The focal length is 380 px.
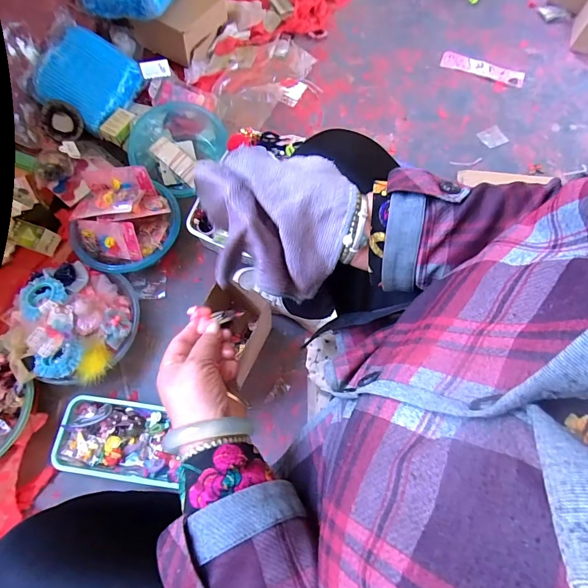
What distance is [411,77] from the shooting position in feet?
3.516

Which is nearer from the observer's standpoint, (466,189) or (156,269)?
(466,189)

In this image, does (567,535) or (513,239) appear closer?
(567,535)

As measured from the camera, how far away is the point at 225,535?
24.9 centimetres

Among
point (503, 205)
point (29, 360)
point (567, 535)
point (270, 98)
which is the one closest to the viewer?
point (567, 535)

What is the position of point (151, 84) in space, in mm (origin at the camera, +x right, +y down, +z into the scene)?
(-383, -564, 1008)

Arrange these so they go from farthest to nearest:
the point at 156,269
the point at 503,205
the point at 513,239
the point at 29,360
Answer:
the point at 156,269 > the point at 29,360 > the point at 503,205 > the point at 513,239

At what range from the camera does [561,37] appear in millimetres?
1129

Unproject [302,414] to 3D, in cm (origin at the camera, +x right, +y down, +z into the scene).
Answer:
(1.8, 24.0, 74.8)

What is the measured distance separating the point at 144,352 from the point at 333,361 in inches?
22.67

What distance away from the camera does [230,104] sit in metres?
1.022

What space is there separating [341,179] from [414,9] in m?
1.198

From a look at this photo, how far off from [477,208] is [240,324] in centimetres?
55.0

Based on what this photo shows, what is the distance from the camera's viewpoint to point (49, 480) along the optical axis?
27.39 inches

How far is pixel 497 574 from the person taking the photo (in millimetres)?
123

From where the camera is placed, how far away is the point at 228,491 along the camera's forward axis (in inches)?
10.46

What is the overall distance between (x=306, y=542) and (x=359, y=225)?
0.810 feet

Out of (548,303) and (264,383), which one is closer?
(548,303)

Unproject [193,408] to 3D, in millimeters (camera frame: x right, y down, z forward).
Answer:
(-80, 91, 297)

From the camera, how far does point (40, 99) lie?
91.8cm

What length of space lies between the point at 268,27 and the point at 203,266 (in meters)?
0.803

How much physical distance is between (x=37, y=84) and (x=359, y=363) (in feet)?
3.479

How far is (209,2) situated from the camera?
104.4cm
